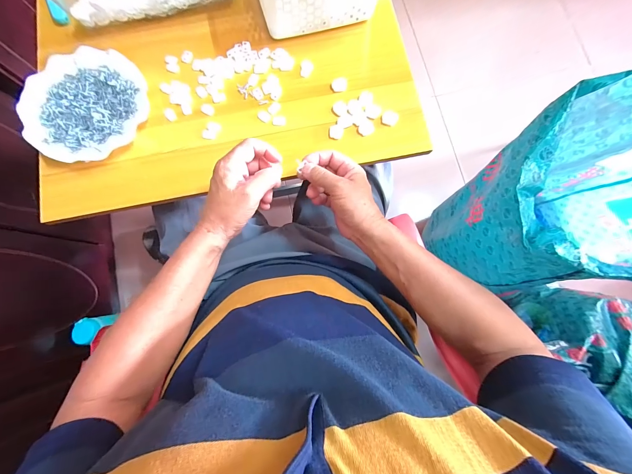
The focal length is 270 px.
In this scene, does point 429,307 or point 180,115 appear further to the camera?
point 180,115

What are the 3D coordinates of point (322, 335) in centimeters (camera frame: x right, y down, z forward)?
(0.7, 9.8, 27.4)

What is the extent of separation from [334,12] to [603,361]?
0.816 m

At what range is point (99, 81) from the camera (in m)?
0.422

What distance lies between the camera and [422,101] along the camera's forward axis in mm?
996

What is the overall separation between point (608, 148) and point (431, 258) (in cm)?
30.6

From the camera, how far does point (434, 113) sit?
98.9 centimetres

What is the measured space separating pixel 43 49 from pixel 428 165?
106.3 cm

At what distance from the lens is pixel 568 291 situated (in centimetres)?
67.8

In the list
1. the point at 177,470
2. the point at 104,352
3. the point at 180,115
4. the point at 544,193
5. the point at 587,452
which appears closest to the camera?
the point at 177,470

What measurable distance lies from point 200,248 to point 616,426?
40.0 centimetres

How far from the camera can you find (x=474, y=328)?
312mm

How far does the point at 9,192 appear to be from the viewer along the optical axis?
63.6 cm

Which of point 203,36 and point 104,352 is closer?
point 104,352

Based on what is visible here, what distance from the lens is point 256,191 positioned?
12.85 inches

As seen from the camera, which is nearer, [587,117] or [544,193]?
[587,117]

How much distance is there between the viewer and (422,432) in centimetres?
17.8

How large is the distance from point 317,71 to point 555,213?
63.6cm

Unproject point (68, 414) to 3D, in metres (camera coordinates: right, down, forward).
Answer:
(-0.246, 0.176, 0.272)

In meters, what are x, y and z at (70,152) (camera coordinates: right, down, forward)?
(-0.364, -0.125, 0.404)

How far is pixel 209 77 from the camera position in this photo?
0.441m

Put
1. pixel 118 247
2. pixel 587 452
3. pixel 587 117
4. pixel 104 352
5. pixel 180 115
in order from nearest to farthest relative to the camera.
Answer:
pixel 587 452 → pixel 104 352 → pixel 587 117 → pixel 180 115 → pixel 118 247

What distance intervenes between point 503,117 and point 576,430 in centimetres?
114.6
